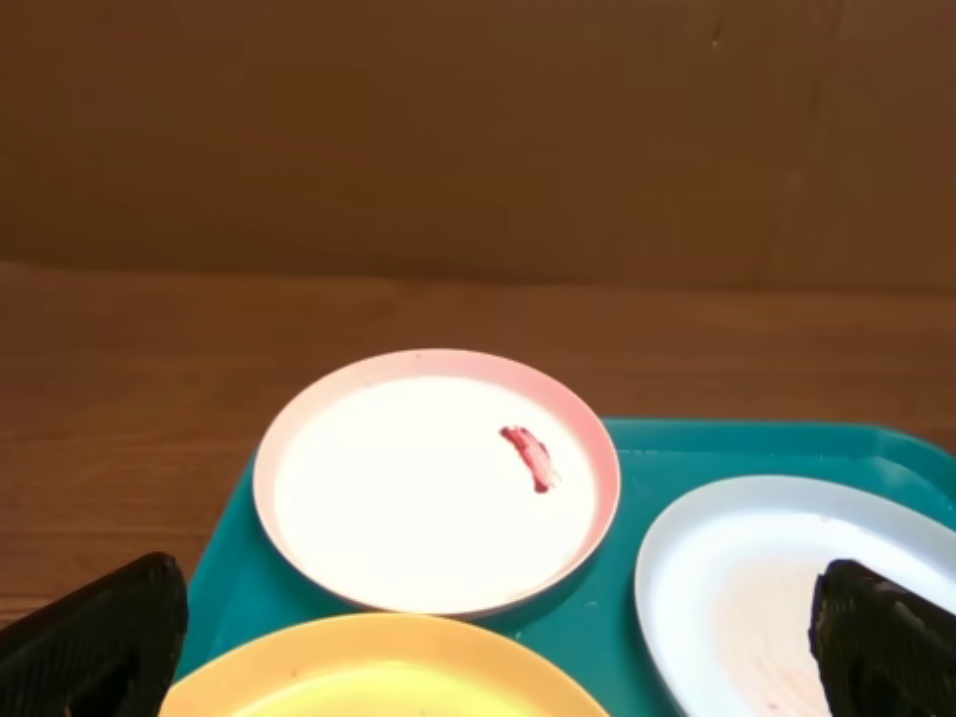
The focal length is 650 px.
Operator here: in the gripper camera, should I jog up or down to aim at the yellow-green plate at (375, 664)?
down

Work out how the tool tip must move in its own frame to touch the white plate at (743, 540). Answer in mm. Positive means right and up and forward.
[122, -152, 181]

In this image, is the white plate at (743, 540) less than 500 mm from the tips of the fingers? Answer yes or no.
Yes.

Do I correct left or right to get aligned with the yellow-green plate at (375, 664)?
left

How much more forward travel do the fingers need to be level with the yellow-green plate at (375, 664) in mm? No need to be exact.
105

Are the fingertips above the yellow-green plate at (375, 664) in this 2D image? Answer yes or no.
Yes.

